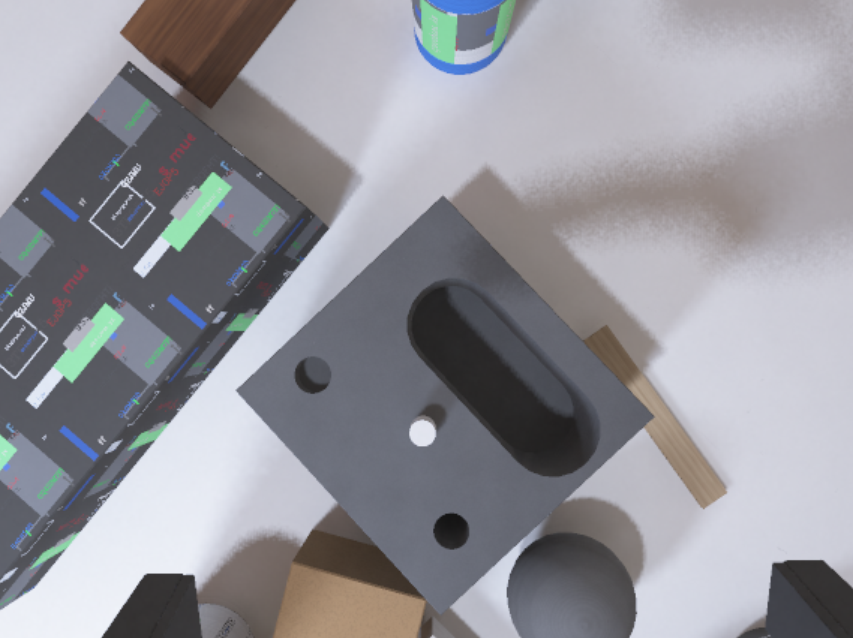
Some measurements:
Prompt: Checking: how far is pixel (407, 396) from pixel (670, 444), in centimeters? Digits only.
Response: 16

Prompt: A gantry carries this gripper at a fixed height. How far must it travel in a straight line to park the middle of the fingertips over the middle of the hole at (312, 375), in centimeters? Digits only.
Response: 7

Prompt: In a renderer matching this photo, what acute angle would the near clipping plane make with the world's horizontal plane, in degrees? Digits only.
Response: 1

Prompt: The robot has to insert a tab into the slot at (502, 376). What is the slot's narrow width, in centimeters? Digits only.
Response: 4

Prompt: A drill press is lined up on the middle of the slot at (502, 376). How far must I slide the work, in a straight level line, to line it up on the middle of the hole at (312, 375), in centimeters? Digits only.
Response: 8

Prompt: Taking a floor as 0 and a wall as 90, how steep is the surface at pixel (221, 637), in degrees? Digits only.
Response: 90

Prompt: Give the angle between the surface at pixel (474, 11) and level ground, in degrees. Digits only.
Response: 90

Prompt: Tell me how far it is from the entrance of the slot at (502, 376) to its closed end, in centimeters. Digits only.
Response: 6

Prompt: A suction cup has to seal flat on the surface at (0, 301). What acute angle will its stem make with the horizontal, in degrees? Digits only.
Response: 90

